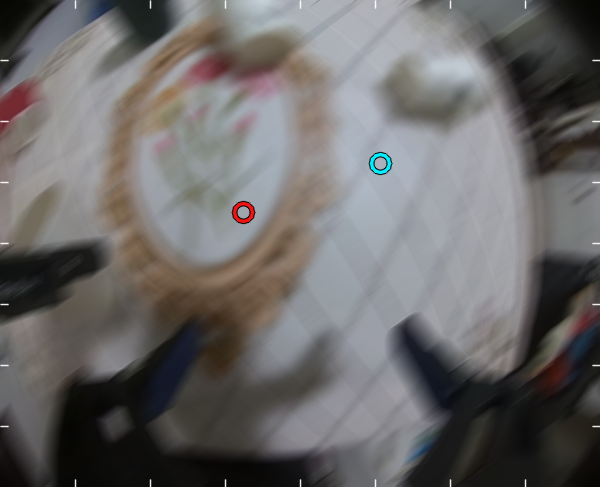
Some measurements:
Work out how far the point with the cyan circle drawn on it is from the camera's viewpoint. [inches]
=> 7.4 in
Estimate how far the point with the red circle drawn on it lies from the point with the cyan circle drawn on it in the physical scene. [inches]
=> 5.0 in
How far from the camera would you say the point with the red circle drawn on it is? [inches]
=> 6.9 in
